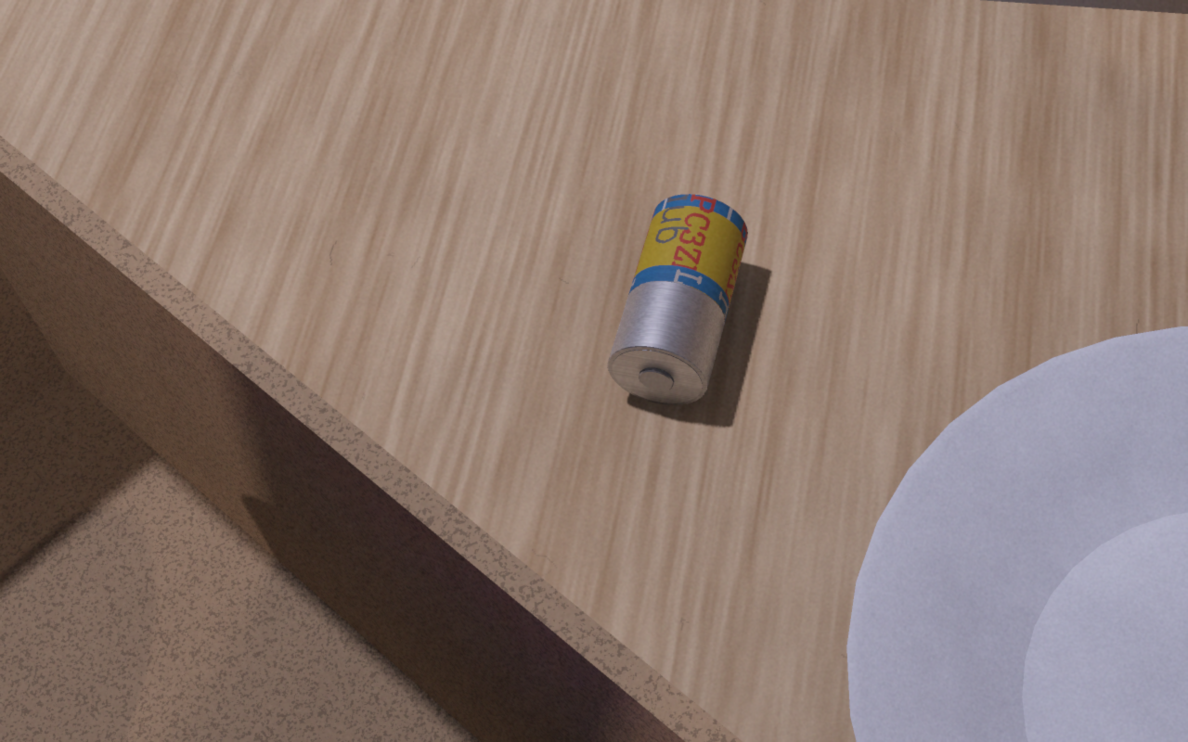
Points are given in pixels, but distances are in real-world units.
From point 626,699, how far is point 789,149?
0.812ft

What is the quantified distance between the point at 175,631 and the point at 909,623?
17.5cm

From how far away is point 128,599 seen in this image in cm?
41.5

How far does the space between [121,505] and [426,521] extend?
172 mm

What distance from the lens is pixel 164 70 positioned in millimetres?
521

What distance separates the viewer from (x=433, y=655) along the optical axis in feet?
1.169

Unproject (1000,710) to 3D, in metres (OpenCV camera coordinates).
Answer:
(0.091, 0.076, 0.376)

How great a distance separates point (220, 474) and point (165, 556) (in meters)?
0.041

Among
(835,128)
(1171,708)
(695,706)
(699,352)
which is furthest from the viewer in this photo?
(835,128)

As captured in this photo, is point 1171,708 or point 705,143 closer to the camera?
point 1171,708

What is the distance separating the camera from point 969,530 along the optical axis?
39.2cm

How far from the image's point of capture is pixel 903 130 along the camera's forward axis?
1.577 feet

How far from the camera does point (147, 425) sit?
1.379 ft

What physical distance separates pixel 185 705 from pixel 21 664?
4.4 centimetres

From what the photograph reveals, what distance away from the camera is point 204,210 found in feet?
1.600

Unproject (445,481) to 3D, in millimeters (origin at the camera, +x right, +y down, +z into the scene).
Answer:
(-38, 28, 430)

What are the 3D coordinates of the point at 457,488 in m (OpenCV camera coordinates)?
(-0.035, 0.030, 0.428)

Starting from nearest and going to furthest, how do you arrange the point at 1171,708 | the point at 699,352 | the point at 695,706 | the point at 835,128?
the point at 695,706 → the point at 1171,708 → the point at 699,352 → the point at 835,128

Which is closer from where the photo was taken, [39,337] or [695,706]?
[695,706]

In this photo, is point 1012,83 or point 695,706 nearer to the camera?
point 695,706

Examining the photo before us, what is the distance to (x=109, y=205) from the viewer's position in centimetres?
49.2

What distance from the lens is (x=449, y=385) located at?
0.446m

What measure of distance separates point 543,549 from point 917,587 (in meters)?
0.092
